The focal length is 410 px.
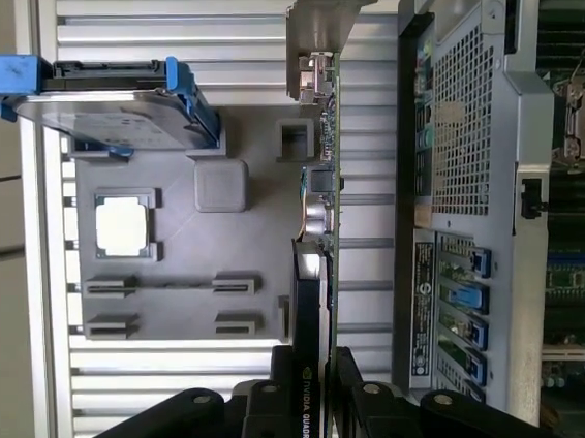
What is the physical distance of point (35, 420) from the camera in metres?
0.368

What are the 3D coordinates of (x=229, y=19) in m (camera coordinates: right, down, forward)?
(-0.055, -0.174, 0.359)

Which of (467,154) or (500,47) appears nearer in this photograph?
(500,47)

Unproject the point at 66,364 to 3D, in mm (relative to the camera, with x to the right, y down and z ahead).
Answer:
(-210, 135, 367)

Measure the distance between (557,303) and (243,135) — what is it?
1.016 ft

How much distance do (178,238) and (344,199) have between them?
152mm

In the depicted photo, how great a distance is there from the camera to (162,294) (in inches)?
14.17

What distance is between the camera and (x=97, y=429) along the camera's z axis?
37.3cm

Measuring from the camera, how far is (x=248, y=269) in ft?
1.191

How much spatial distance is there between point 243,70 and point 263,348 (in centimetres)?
25.0

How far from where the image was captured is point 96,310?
0.359m

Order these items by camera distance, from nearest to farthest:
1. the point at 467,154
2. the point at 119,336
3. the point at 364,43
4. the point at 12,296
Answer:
the point at 467,154, the point at 119,336, the point at 364,43, the point at 12,296

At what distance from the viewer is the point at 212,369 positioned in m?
0.372

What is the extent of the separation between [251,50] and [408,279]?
0.795 feet

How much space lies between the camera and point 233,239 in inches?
14.22

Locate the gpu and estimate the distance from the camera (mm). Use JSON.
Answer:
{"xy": [318, 198], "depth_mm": 162}

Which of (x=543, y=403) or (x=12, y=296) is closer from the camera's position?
(x=543, y=403)

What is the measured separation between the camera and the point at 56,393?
1.208ft
